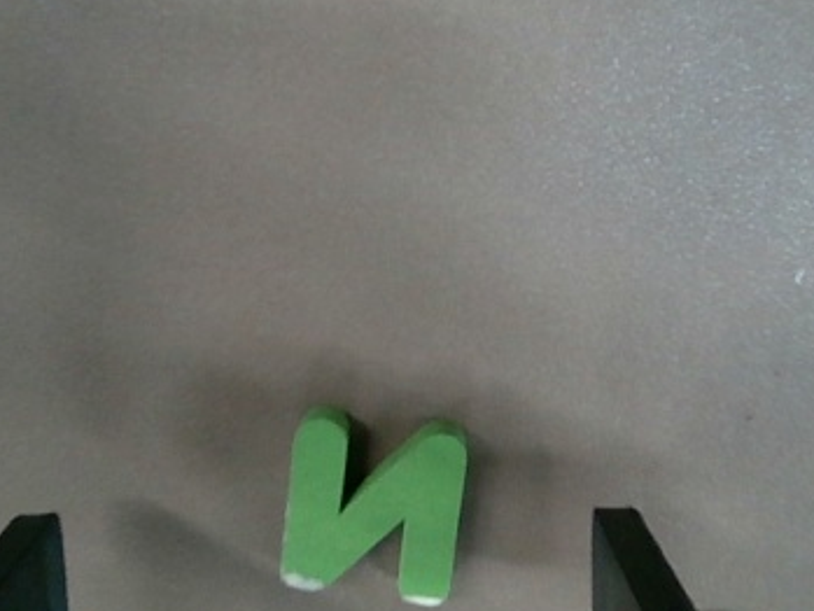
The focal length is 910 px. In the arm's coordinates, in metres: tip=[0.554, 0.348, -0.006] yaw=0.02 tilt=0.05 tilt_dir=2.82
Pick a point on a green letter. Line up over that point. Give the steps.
Green letter: pixel (416, 488)
Where the gripper would land: (328, 528)
Offset right in the picture ≈ 0.016 m
Offset up in the picture ≈ 0.014 m
Picture right, in the arm's axes = (cos(yaw), sin(yaw)) = (cos(0.02), sin(0.02)) = (1.000, 0.020)
Picture up, in the arm's axes = (-sin(yaw), cos(yaw)) = (-0.020, 1.000)
Move = offset right × picture right + offset up × picture up = 0.016 × (1.000, 0.020) + 0.014 × (-0.020, 1.000) = (0.016, 0.014) m
Goal = tip + move = (0.554, 0.348) + (0.016, 0.014) = (0.570, 0.362) m
Length of the move = √(0.016² + 0.014²) = 0.021 m
Already lined up (within 0.02 m)? 0.021 ≥ 0.02, so no
